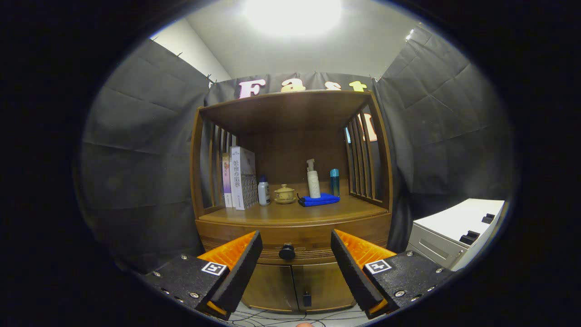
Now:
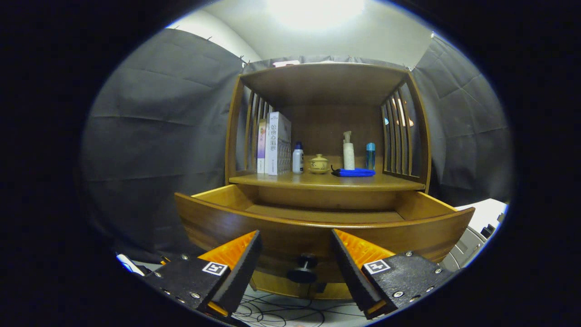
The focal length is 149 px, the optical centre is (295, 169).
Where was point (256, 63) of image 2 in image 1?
[223, 83]
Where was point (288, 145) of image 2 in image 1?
[253, 177]
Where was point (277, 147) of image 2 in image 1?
[241, 183]
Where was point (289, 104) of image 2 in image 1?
[252, 133]
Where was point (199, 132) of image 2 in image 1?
[167, 161]
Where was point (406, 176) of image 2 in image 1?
[370, 200]
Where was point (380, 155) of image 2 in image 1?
[345, 178]
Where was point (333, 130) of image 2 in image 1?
[297, 156]
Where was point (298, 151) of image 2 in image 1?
[263, 184]
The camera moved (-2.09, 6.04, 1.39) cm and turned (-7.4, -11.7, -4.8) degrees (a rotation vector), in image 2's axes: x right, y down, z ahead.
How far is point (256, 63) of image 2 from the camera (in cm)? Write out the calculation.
Match in image 1: (223, 83)
Lens distortion: too large to triangulate
Depth ≈ 114.5 cm
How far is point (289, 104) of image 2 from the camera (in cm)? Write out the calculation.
Match in image 1: (252, 133)
Lens distortion: too large to triangulate
Depth ≈ 63.8 cm
